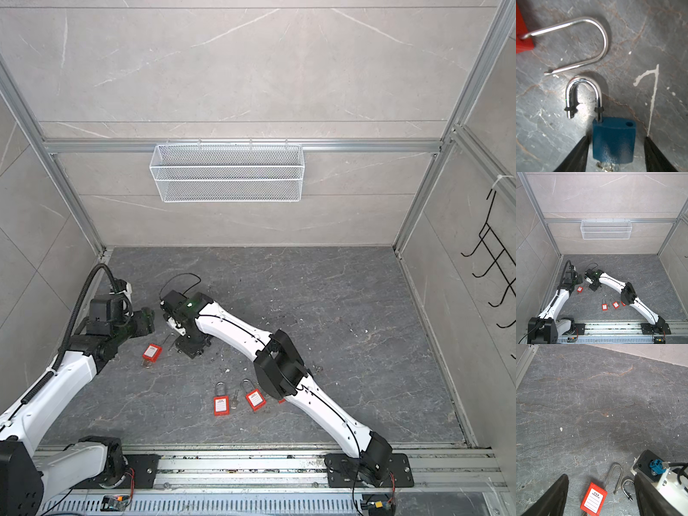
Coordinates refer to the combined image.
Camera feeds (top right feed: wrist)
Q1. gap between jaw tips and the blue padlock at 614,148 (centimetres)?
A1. 1 centimetre

